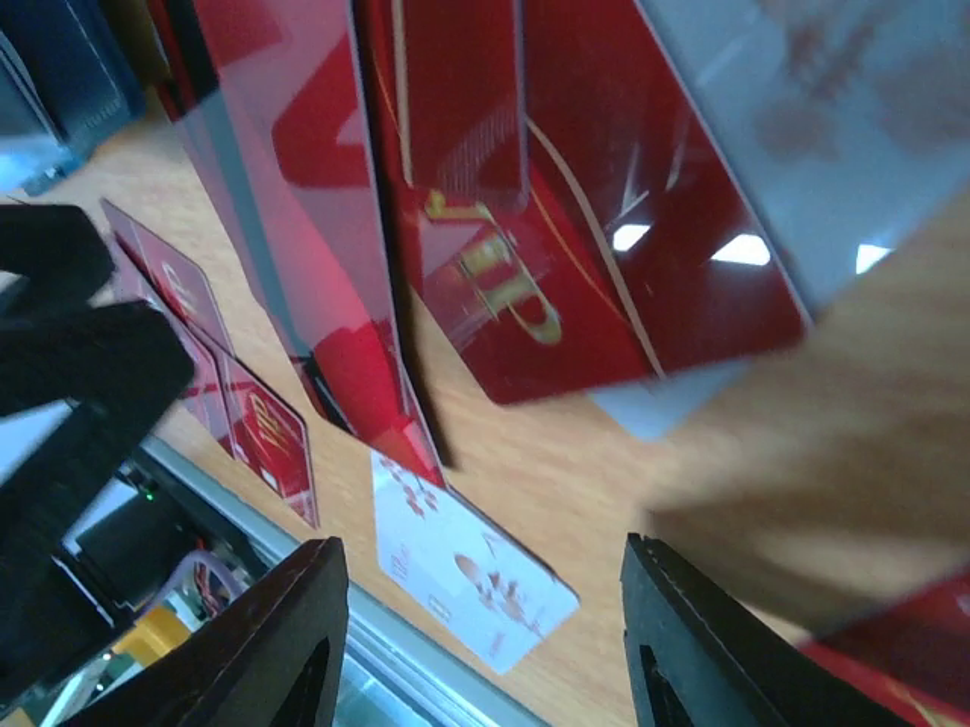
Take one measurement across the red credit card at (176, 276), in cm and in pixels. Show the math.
Real size ≈ 4.7 cm
Edges: (128, 215), (231, 346)
Size in the image = √((231 - 128)² + (346 - 215)²) = 167 px
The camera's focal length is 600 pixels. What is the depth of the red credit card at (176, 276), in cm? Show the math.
Depth = focal length · real size / size in the image = 600 · 4.7 / 167 = 16.9 cm
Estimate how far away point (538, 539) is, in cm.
12.0
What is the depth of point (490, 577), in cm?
14.6
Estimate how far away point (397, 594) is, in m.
0.218
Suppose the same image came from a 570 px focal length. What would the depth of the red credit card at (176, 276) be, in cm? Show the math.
Depth = focal length · real size / size in the image = 570 · 4.7 / 167 = 16.0 cm
